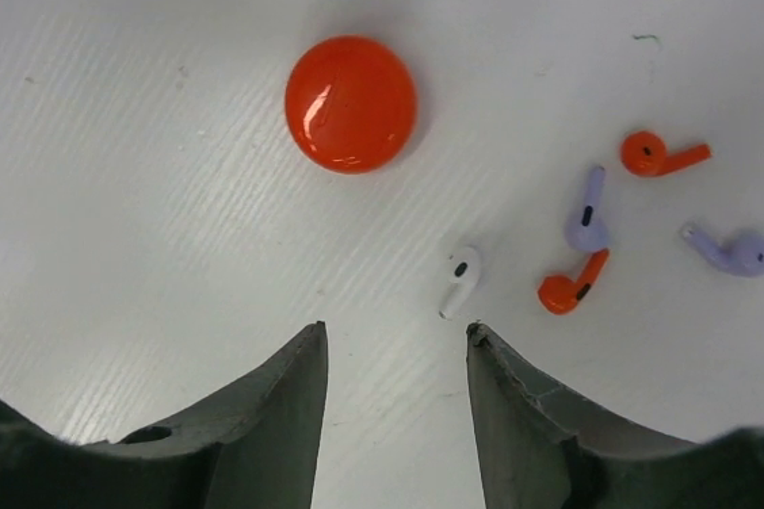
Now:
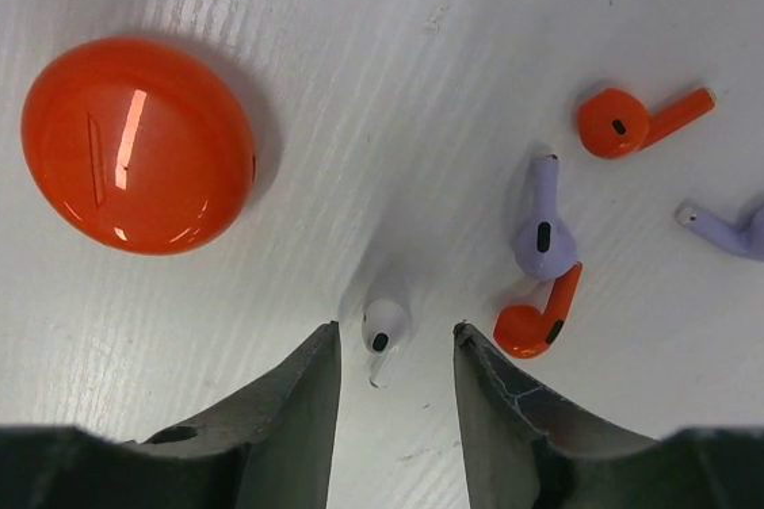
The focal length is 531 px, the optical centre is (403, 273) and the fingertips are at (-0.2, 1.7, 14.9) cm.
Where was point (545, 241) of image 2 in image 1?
[587, 219]
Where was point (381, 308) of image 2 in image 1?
[465, 249]
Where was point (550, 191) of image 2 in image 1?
[596, 188]
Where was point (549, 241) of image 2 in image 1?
[590, 220]
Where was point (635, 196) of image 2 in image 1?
[653, 210]
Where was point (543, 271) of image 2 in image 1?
[582, 246]
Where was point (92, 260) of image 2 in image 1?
[285, 169]
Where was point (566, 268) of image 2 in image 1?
[599, 249]
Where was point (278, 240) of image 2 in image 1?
[406, 189]
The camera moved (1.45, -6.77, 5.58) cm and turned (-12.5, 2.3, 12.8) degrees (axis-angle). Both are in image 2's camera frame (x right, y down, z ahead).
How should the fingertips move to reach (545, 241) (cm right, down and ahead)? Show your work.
Same point in image 1: (587, 219)
Lens distortion: small
With the camera's turn undone = (587, 219) rotated by (12.5, -2.3, -12.8) degrees = (543, 60)
Parallax in y = 60 - 241 = -181 px
Pixels from centre = 60 - 273 = -213 px
Depth = (focal length × move down - pixels from centre × move ahead) / parallax = (531 × (-6.77) - (-213) × 5.58) / (-181) = (-3594.87 - (-1188.54)) / (-181) = -2406.33 / (-181) = 13.3 cm
Right of the camera = (x - centre x) × depth / focal length = (545 - 403) × 13.3 / 531 = 3.6 cm
Down from the camera = (y - centre y) × depth / focal length = (241 - 273) × 13.3 / 531 = -0.8 cm
Offset = (right, down, depth) - fingertips = (3.6, -0.8, 13.3) - (-0.2, 1.7, 14.9) = (3.8, -2.5, -1.6) cm
Between the fingers? no
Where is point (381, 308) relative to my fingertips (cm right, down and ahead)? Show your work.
Same point in image 1: (465, 249)
Lens distortion: small
With the camera's turn undone = (465, 249) rotated by (12.5, -2.3, -12.8) degrees = (425, 120)
Parallax in y = 120 - 308 = -188 px
Pixels from centre = 120 - 273 = -153 px
Depth = (focal length × move down - pixels from centre × move ahead) / parallax = (531 × (-6.77) - (-153) × 5.58) / (-188) = (-3594.87 - (-853.74)) / (-188) = -2741.13 / (-188) = 14.6 cm
Right of the camera = (x - centre x) × depth / focal length = (381 - 403) × 14.6 / 531 = -0.6 cm
Down from the camera = (y - centre y) × depth / focal length = (308 - 273) × 14.6 / 531 = 1.0 cm
Offset = (right, down, depth) - fingertips = (-0.6, 1.0, 14.6) - (-0.2, 1.7, 14.9) = (-0.4, -0.7, -0.3) cm
Between the fingers? yes
